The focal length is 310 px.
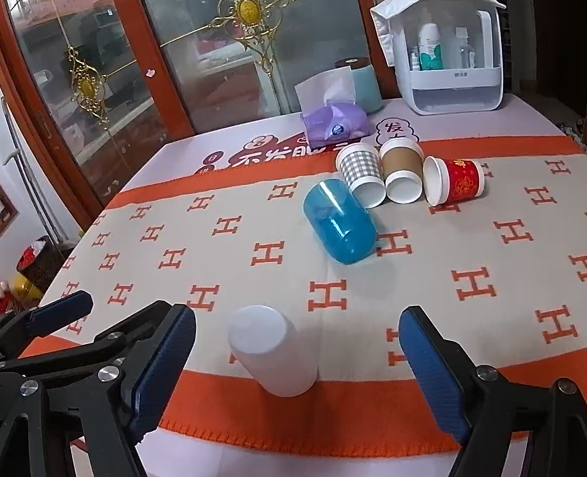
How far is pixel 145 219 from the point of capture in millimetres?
622

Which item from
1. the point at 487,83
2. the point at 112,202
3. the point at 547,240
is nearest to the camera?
the point at 547,240

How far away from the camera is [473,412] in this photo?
0.210 ft

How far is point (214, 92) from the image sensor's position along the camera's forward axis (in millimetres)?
881

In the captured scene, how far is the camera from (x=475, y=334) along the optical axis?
271 mm

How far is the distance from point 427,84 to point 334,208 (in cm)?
43.7

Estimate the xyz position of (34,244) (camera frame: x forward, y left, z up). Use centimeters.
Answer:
(117.1, 133.2, -4.0)

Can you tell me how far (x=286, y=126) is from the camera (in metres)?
0.791

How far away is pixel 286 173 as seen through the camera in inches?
23.62

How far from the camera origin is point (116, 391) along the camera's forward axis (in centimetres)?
6.9

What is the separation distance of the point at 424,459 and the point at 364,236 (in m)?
0.258

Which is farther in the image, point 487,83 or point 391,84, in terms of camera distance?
point 391,84

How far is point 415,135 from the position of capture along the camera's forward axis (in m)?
0.594

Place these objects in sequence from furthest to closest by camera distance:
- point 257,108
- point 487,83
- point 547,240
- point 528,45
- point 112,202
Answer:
point 528,45
point 257,108
point 112,202
point 487,83
point 547,240

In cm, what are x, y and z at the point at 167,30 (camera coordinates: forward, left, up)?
(73.0, 39.0, 63.3)

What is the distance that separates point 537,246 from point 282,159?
1.680 feet

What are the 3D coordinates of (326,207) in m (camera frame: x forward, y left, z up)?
(0.393, -0.042, 0.040)

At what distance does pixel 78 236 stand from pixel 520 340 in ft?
5.894

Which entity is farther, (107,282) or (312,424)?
(107,282)

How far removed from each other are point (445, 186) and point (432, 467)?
0.341 meters

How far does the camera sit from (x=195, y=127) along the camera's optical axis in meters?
0.970

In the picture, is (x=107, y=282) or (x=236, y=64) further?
(x=236, y=64)

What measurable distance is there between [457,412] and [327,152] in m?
0.593
